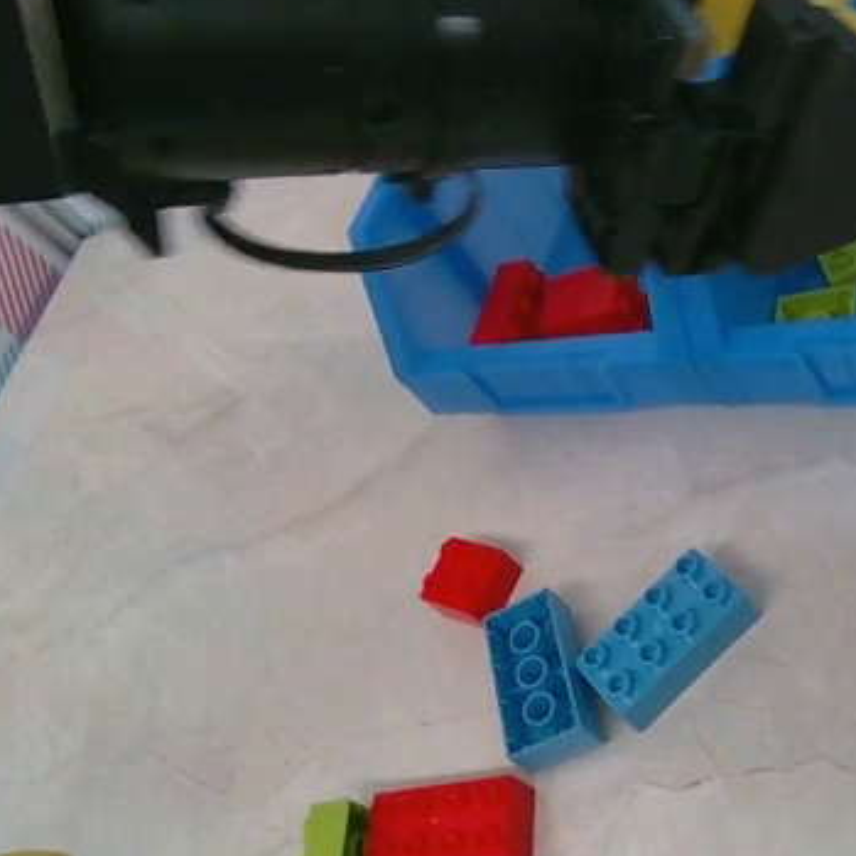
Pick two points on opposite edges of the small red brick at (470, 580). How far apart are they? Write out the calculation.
Physical span ≈ 3.5 cm
Opposite edges: (454, 614), (490, 542)
Apparent span = √((490 - 454)² + (614 - 542)²) = 80 px
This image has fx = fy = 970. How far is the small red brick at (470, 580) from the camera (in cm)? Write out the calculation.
Depth = focal length × physical span / apparent span = 970 × 3.5 / 80 = 42.4 cm
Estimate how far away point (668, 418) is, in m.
0.43
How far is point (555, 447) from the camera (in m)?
0.45
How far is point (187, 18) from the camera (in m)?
0.18
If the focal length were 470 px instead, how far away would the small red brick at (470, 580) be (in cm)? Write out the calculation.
Depth = focal length × physical span / apparent span = 470 × 3.5 / 80 = 20.6 cm
